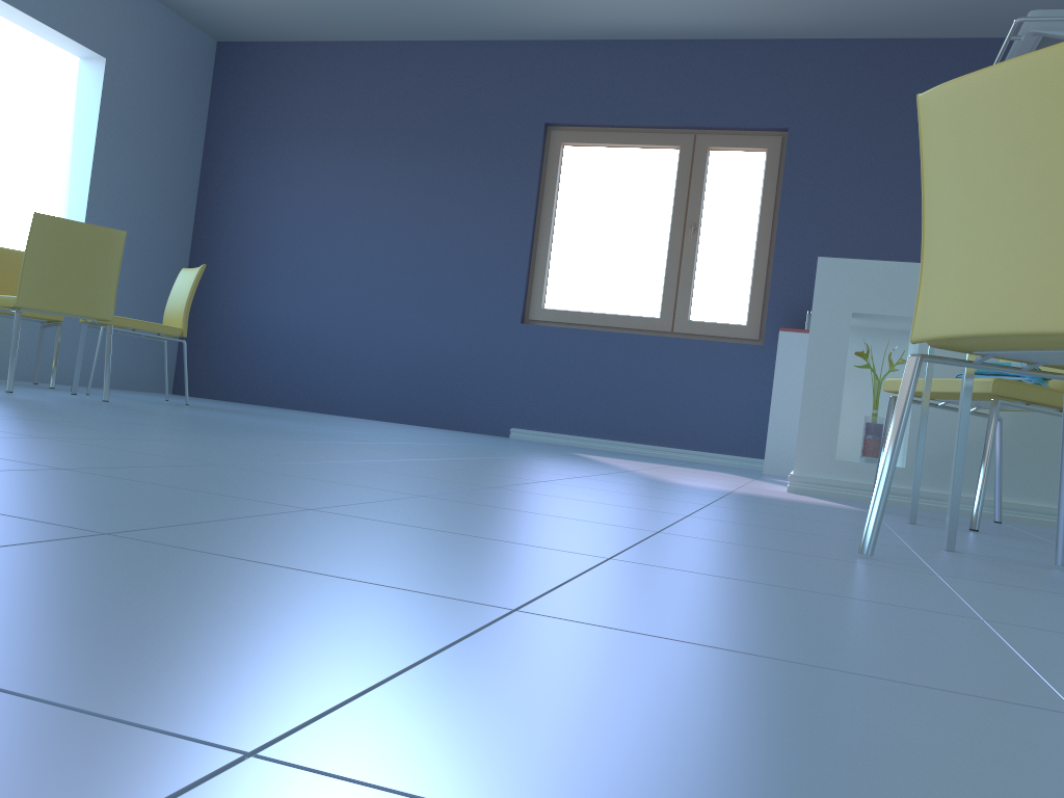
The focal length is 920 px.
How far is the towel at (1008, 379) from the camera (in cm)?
248.9
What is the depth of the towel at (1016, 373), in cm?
249.2
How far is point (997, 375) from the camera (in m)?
2.478
